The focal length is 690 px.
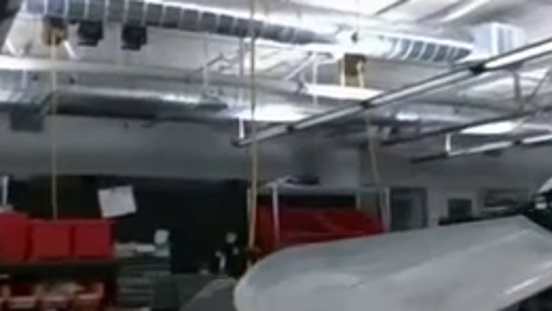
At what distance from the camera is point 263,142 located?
5711mm

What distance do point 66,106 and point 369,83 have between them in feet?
7.80

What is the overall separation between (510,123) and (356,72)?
145.8 cm

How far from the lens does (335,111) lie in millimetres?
5685

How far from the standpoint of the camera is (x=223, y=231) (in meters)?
5.28

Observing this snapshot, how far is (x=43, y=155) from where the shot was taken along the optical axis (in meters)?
5.00

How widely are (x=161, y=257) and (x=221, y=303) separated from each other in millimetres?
5098

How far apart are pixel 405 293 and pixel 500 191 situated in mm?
6424

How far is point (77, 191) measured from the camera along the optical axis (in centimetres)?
498.7

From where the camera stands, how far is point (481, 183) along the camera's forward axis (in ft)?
20.20

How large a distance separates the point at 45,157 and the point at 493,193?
12.656 feet

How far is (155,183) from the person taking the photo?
17.060 feet

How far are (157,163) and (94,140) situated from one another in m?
0.52

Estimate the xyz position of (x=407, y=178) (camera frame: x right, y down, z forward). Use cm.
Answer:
(112.3, 20.9, 598.9)

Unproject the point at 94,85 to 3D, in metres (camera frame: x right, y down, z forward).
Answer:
(-1.351, -0.512, 4.963)

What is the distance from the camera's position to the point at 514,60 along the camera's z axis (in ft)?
16.53

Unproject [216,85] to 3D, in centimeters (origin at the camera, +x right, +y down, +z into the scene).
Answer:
(-47.4, -54.0, 532.5)

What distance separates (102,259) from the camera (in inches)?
90.15
